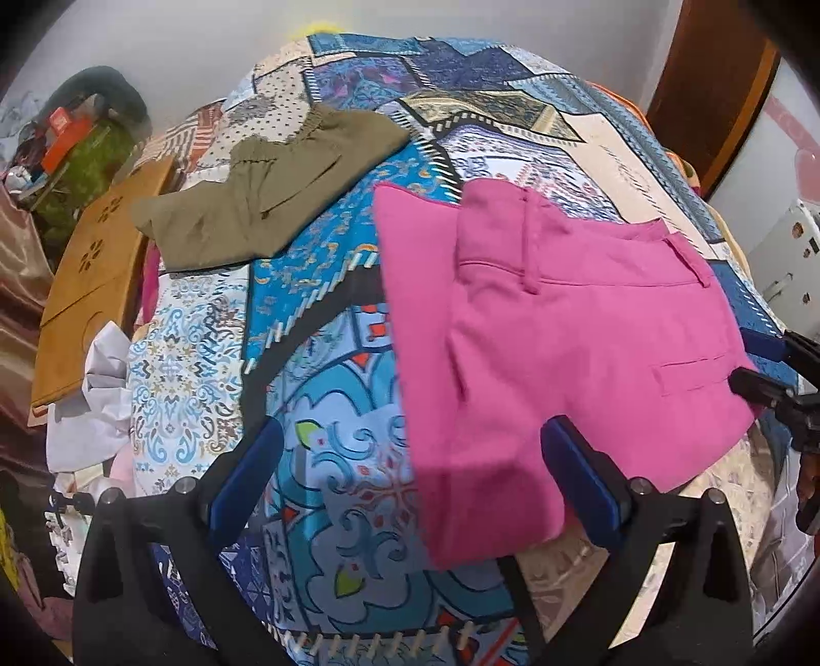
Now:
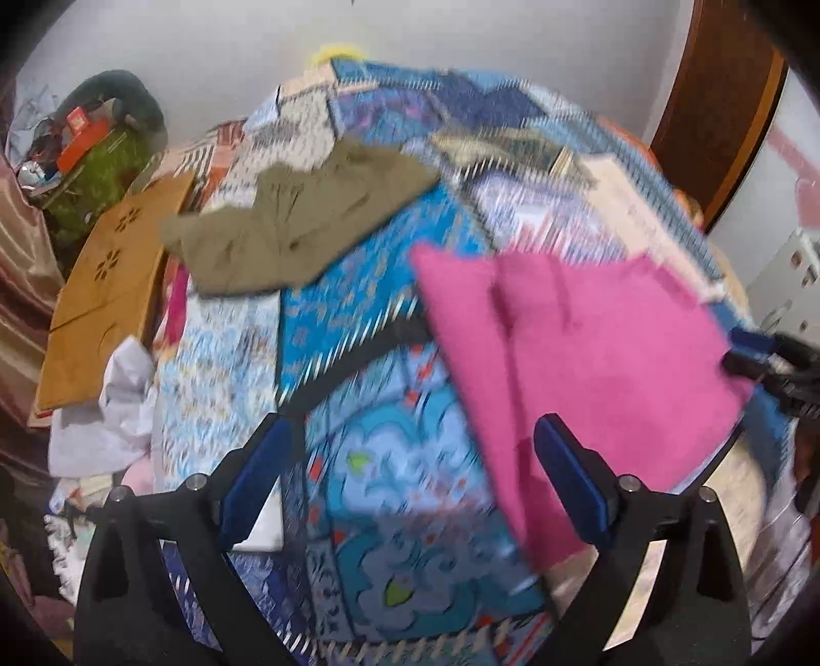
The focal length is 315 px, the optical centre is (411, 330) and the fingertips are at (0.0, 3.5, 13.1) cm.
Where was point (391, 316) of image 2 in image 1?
[348, 269]
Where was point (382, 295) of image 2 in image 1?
[341, 252]
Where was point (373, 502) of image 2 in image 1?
[320, 475]
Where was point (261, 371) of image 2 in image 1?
[228, 344]
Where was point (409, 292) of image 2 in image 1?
[368, 245]
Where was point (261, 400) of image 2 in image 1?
[227, 374]
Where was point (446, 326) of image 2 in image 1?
[400, 272]
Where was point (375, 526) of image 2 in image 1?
[324, 503]
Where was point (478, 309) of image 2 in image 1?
[434, 255]
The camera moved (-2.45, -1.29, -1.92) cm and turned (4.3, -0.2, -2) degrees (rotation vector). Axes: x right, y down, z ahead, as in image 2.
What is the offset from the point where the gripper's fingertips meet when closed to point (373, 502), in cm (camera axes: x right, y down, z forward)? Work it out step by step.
In image 1: (320, 475)
Lens distortion: too large to triangulate
Depth ≈ 14.6 cm
Right of the camera ≈ -2.0 cm
Down from the camera ≈ 9.0 cm
From the fingertips = (right, down, depth) − fingertips = (-2.0, 9.0, 14.6) − (0.0, 3.5, 13.1) = (-2.0, 5.5, 1.5) cm
Would the fingertips close on that exact spot? no
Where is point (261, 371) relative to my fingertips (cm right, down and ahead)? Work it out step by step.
In image 1: (228, 344)
Lens distortion: too large to triangulate
Depth ≈ 26.5 cm
Right of the camera ≈ -13.9 cm
Down from the camera ≈ 3.8 cm
From the fingertips = (right, down, depth) − fingertips = (-13.9, 3.8, 26.5) − (0.0, 3.5, 13.1) = (-13.9, 0.3, 13.4) cm
Would the fingertips close on that exact spot? no
